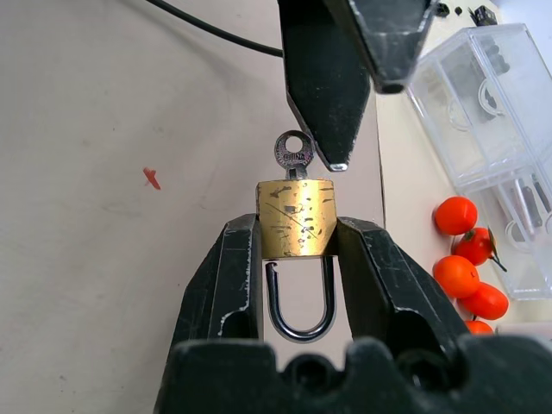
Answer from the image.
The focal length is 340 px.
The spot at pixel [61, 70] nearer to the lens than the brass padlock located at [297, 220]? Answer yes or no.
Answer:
No.
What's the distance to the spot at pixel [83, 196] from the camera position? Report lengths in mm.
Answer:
Roughly 188mm.
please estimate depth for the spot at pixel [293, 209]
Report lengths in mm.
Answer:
Roughly 100mm.
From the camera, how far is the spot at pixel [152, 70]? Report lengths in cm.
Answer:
Roughly 23.3cm.
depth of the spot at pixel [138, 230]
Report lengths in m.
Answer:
Roughly 0.199m.
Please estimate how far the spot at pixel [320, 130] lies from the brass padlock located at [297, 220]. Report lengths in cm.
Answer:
Roughly 3.2cm.
